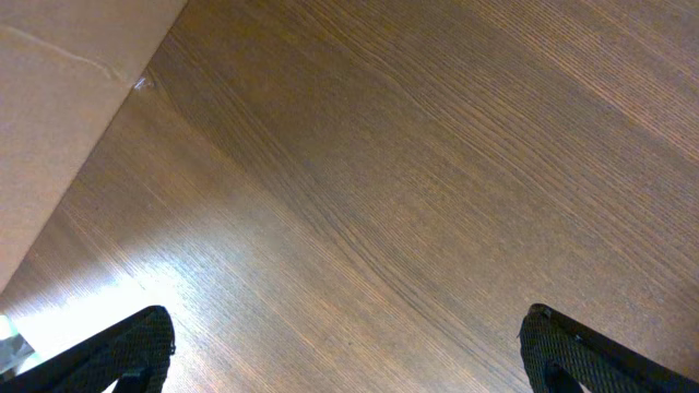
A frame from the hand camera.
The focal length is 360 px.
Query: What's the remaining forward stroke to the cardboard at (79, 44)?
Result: 32.3 centimeters
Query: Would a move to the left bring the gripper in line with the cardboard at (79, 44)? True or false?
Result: true
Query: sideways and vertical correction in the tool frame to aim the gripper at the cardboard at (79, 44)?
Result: 28.1 centimeters to the left and 5.5 centimeters up
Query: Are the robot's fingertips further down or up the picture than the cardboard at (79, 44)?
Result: down
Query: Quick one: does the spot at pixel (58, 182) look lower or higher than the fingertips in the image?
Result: higher
